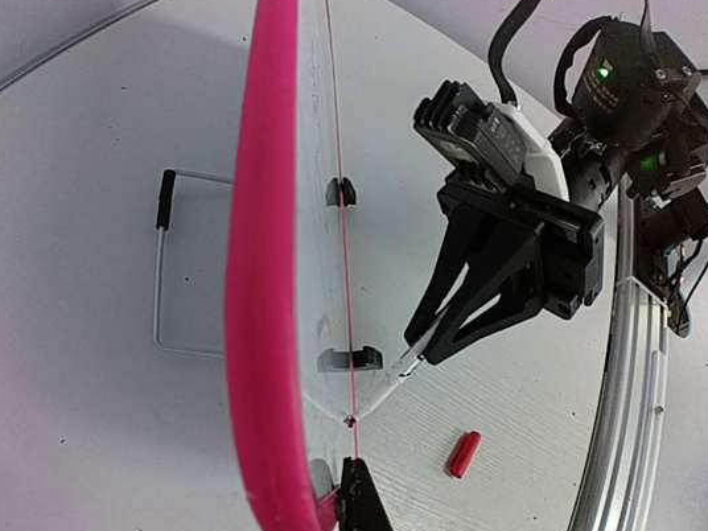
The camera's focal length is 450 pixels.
**i need the depth for the spot at column 52, row 7
Roughly is fine. Don't use digits.**
three hundred fifty-three millimetres

**What distance separates the spot at column 164, row 307 from the camera? Roughly is fine. Don't use digits.**
three hundred sixteen millimetres

**What distance separates the spot at column 630, row 31 from the camera? Roughly is fine. Don't use digits.**
two hundred millimetres

**Guess how far the spot at column 116, row 507 is from the lens. Roughly is fine. Don't use digits.**
two hundred forty millimetres

**what depth is the spot at column 149, row 241 at
Roughly is fine. Don't use digits.**
three hundred thirty-four millimetres

**How far away from the viewer does the spot at column 28, row 251 sit? Roughly is fine. Don't use digits.**
two hundred eighty-eight millimetres

